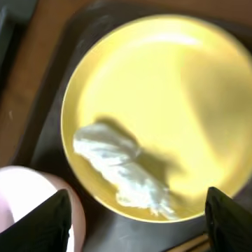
From the end effector fingertips to the yellow plate seen at (193,91) it is 14.8 centimetres.
The sideways and vertical offset from the gripper's axis to the white bowl seen at (10,209) is 13.5 centimetres to the left and 11.4 centimetres down.
The white bowl seen at (10,209) sits 24.5 centimetres from the camera.
